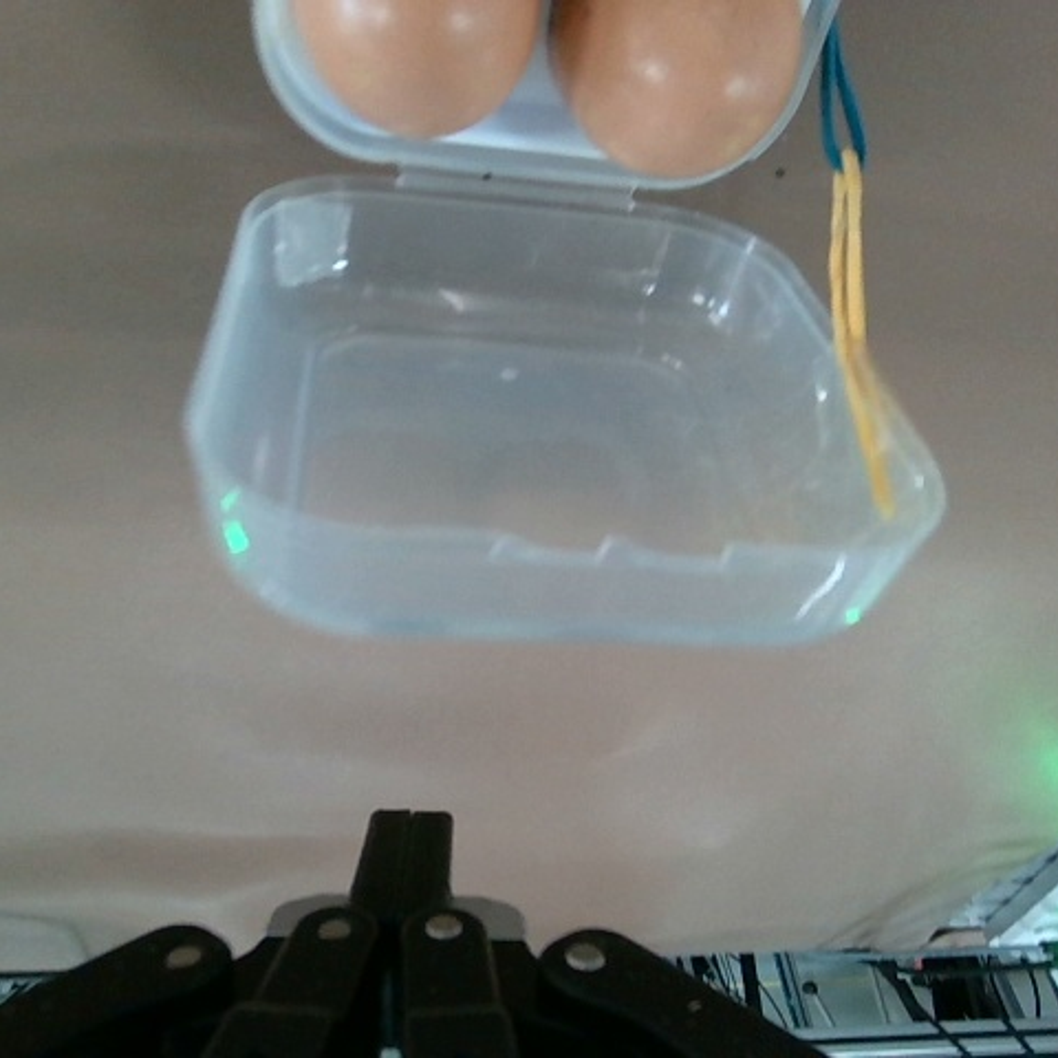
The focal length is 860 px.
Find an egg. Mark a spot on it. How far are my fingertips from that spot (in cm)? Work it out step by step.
Where the fingertips would meet: at (409, 861), depth ≈ 16.4 cm
Egg: at (424, 67), depth ≈ 13.0 cm
Ahead = object depth - fingertip depth = 13.0 - 16.4 = -3.4 cm
Right of the fingertips ≈ 0.4 cm
Down from the fingertips ≈ -13.4 cm
Straight-line distance = √(ahead² + right² + down²) = √((-3.4)² + 0.4² + (-13.4)²) = 13.8 cm
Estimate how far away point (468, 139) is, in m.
0.17
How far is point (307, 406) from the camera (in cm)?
24.9
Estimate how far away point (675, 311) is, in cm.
23.4
